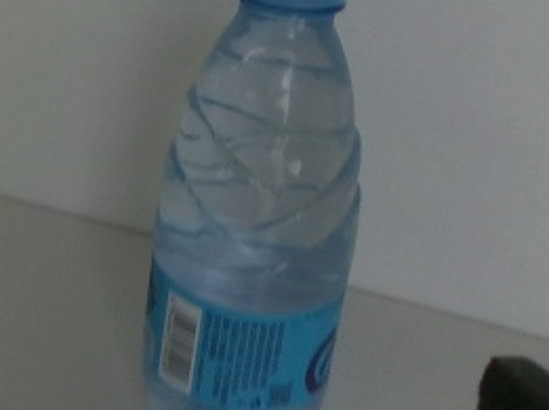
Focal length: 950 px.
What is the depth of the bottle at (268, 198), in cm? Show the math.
Actual size ≈ 6.5 cm
Endpoints: (163, 181), (358, 213)
Size in pixels = √((358 - 163)² + (213 - 181)²) = 198 px
Distance = focal length · actual size / size in pixels = 950 · 6.5 / 198 = 31.2 cm
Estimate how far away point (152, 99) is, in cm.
42.8
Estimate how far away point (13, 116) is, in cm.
45.4
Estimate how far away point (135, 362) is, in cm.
37.7
